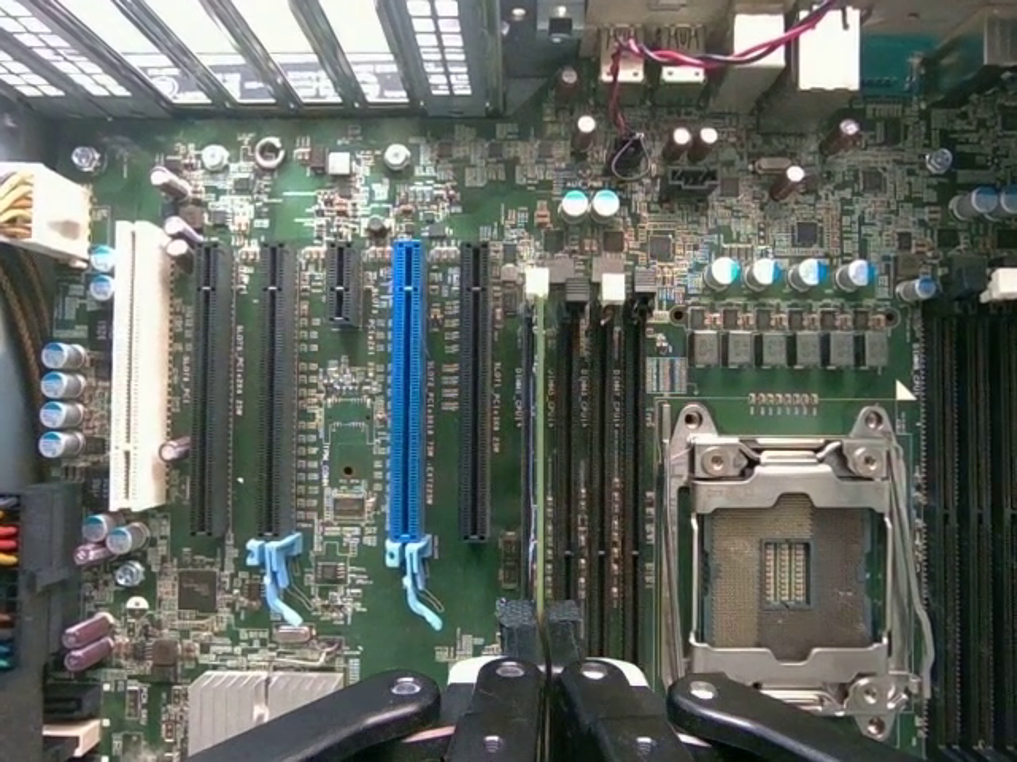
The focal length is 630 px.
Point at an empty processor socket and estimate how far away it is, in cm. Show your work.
Location: (787, 556)
Opposite edges: (783, 437), (783, 689)
Apparent size = 689 - 437 = 252 px
Actual size ≈ 7.7 cm
Distance = focal length * actual size / apparent size = 630 * 7.7 / 252 = 19.2 cm
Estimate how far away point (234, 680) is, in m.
0.190
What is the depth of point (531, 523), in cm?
19.2
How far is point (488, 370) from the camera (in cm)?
19.5
